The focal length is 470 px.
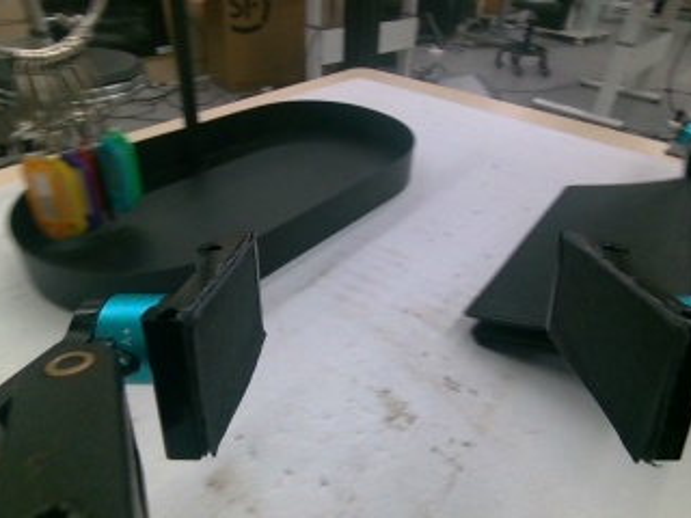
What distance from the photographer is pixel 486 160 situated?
41.8 cm

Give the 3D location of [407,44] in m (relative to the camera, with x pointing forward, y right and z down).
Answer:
(2.480, 0.330, -1.146)

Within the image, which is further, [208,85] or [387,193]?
[208,85]

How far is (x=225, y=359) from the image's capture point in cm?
8.6

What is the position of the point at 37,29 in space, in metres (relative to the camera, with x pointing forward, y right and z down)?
(1.571, -1.008, -0.755)

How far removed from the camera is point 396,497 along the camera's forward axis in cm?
17.2

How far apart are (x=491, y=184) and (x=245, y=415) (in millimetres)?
275

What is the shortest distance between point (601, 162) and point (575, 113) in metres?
2.28

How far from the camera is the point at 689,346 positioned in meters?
0.07

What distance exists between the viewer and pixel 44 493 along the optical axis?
0.157 feet

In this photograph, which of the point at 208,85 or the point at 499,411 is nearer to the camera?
the point at 499,411

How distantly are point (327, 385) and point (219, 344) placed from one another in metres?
0.14

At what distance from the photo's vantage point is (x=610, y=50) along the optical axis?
3.71 metres

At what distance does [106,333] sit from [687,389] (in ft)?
0.31

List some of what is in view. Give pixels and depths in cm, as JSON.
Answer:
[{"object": "pouch", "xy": [588, 214], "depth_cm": 30.3}]

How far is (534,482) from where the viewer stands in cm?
17.7

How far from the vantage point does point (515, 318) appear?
0.23 meters

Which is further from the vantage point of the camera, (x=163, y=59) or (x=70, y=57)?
(x=163, y=59)
